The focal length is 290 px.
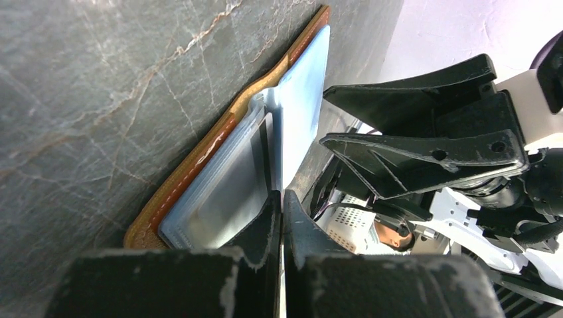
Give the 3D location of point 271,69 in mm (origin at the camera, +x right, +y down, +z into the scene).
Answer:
(-6, -40, 128)

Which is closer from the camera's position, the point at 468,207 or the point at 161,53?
the point at 161,53

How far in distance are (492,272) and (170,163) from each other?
1.817ft

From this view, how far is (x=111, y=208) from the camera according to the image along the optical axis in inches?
3.06

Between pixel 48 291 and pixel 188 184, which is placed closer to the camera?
pixel 48 291

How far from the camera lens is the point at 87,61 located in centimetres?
5.7

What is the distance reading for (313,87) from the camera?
0.178 m

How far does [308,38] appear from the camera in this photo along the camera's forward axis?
0.151 metres

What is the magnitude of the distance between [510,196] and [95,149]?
31.0cm

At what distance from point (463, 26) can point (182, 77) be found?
24.91 inches

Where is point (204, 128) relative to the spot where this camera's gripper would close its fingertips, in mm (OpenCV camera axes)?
(-28, -30, -45)

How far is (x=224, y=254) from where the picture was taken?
0.111 ft

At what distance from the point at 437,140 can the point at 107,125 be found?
0.635 feet

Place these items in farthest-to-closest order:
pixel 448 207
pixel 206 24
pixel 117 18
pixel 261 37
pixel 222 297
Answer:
pixel 448 207
pixel 261 37
pixel 206 24
pixel 117 18
pixel 222 297

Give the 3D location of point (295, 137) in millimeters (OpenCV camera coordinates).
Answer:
(6, -14, 181)

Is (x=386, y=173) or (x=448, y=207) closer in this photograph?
(x=386, y=173)

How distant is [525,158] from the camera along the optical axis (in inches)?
6.98

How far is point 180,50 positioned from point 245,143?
0.155 feet

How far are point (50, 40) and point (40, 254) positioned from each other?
0.046m

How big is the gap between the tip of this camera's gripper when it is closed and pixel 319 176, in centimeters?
25.0

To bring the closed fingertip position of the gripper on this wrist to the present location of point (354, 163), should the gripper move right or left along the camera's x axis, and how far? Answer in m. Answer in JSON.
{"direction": "right", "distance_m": 0.057}

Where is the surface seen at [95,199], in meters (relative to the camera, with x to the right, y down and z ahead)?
(-0.048, 0.010, 0.072)

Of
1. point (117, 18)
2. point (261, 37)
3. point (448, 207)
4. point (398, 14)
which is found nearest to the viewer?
point (117, 18)

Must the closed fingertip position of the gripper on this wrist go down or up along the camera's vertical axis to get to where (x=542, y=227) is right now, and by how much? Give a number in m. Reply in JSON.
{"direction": "down", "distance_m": 0.047}

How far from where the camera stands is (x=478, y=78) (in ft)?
0.673

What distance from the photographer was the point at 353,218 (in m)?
0.794

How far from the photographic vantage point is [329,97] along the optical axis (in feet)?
0.765
